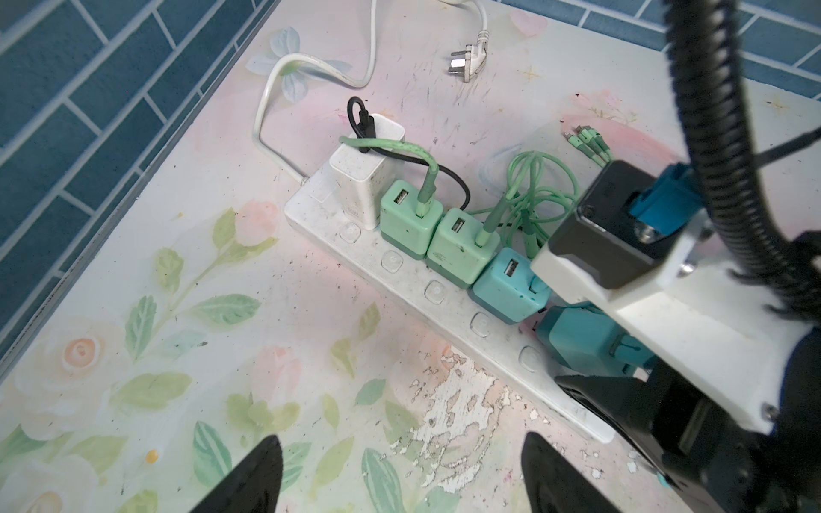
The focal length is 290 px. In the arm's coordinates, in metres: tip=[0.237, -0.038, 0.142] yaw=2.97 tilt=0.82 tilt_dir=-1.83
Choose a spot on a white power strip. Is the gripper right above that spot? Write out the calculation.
White power strip: at (503, 348)
Going straight down, the gripper lands at: (378, 416)
Gap right in the picture: about 0.093 m
Gap up in the picture: about 0.045 m
Picture right, in the arm's axes = (cos(yaw), sin(yaw)) = (cos(2.97), sin(2.97)) = (-0.985, 0.171)
Picture up, in the arm's axes = (-sin(yaw), cos(yaw)) = (-0.171, -0.985)
Move = gap right * picture right + gap up * picture up = 0.093 * (-0.985, 0.171) + 0.045 * (-0.171, -0.985) = (-0.099, -0.028) m
Target = tip + move = (0.237, -0.038) + (-0.099, -0.028) = (0.138, -0.066) m
Length of the move = sqrt((-0.099)^2 + (-0.028)^2) = 0.103 m
Lined up (within 0.02 m)? 0.103 >= 0.02, so no
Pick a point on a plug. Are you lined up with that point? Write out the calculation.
Plug: at (511, 293)
Going straight down, the gripper lands at: (378, 416)
Gap right in the picture: about 0.082 m
Gap up in the picture: about 0.072 m
Picture right, in the arm's axes = (cos(yaw), sin(yaw)) = (cos(2.97), sin(2.97)) = (-0.985, 0.171)
Picture up, in the arm's axes = (-sin(yaw), cos(yaw)) = (-0.171, -0.985)
Move = gap right * picture right + gap up * picture up = 0.082 * (-0.985, 0.171) + 0.072 * (-0.171, -0.985) = (-0.093, -0.057) m
Target = tip + move = (0.237, -0.038) + (-0.093, -0.057) = (0.144, -0.095) m
Length of the move = sqrt((-0.093)^2 + (-0.057)^2) = 0.109 m
Lined up (within 0.02 m)? 0.109 >= 0.02, so no
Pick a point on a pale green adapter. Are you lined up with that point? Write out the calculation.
Pale green adapter: at (457, 259)
Going straight down, the gripper lands at: (378, 416)
Gap right in the picture: about 0.051 m
Gap up in the picture: about 0.098 m
Picture right, in the arm's axes = (cos(yaw), sin(yaw)) = (cos(2.97), sin(2.97)) = (-0.985, 0.171)
Picture up, in the arm's axes = (-sin(yaw), cos(yaw)) = (-0.171, -0.985)
Move = gap right * picture right + gap up * picture up = 0.051 * (-0.985, 0.171) + 0.098 * (-0.171, -0.985) = (-0.067, -0.088) m
Target = tip + move = (0.237, -0.038) + (-0.067, -0.088) = (0.170, -0.126) m
Length of the move = sqrt((-0.067)^2 + (-0.088)^2) = 0.111 m
Lined up (within 0.02 m)? 0.111 >= 0.02, so no
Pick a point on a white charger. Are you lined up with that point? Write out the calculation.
White charger: at (366, 173)
Going straight down, the gripper lands at: (378, 416)
Gap right in the picture: about -0.015 m
Gap up in the picture: about 0.148 m
Picture right, in the arm's axes = (cos(yaw), sin(yaw)) = (cos(2.97), sin(2.97)) = (-0.985, 0.171)
Picture up, in the arm's axes = (-sin(yaw), cos(yaw)) = (-0.171, -0.985)
Move = gap right * picture right + gap up * picture up = -0.015 * (-0.985, 0.171) + 0.148 * (-0.171, -0.985) = (-0.011, -0.148) m
Target = tip + move = (0.237, -0.038) + (-0.011, -0.148) = (0.226, -0.186) m
Length of the move = sqrt((-0.011)^2 + (-0.148)^2) = 0.148 m
Lined up (within 0.02 m)? 0.148 >= 0.02, so no
